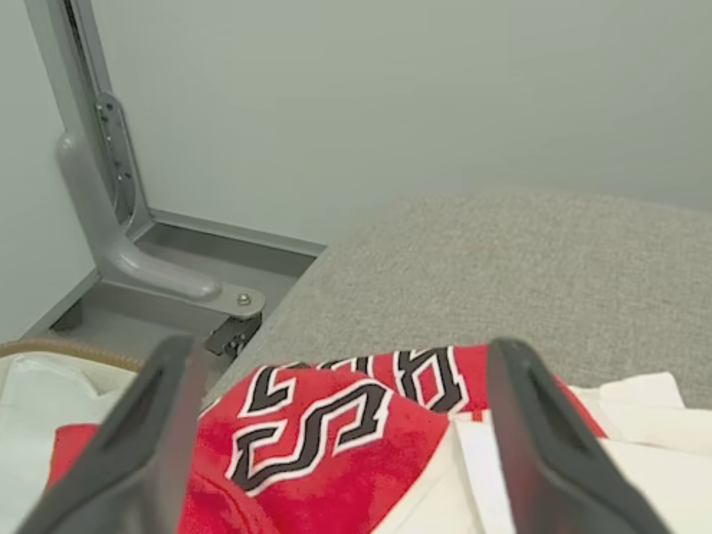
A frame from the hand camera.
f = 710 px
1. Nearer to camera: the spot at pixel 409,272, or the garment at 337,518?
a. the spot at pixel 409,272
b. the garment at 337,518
b
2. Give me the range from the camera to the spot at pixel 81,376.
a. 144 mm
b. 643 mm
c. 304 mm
b
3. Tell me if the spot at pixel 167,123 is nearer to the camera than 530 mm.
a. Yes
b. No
b
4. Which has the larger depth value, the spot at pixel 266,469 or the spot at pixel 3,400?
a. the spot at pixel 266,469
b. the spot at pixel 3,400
b
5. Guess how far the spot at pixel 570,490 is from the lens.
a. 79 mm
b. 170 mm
a
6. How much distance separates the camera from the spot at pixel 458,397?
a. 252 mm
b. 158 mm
a
